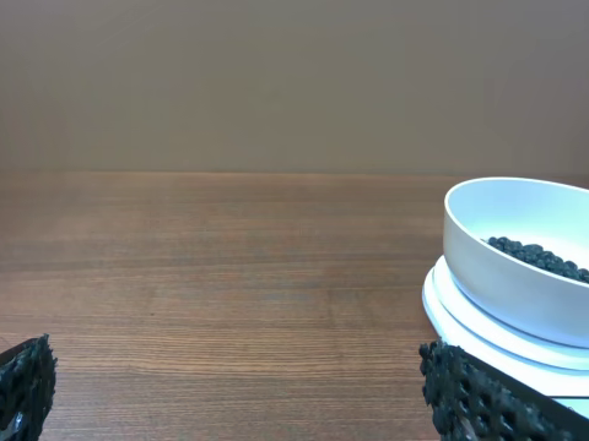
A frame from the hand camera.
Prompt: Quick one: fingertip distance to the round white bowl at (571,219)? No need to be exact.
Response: Roughly 38 cm

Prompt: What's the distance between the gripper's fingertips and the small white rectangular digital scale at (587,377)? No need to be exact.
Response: Roughly 29 cm

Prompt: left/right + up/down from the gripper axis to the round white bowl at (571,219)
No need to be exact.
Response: Right by 28 cm and down by 8 cm

